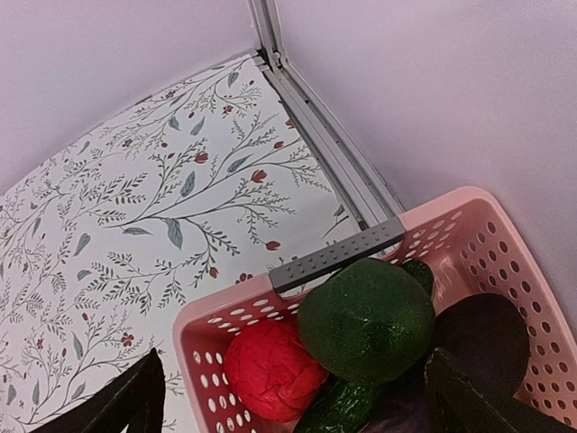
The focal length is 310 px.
the pink basket at column 469, row 203 horizontal offset from tool tip (cm) ... right by 11
the pink basket at column 469, row 203 distance to camera (cm) ... 17
Aim at the pink basket at column 469, row 203 image vertical direction ... up
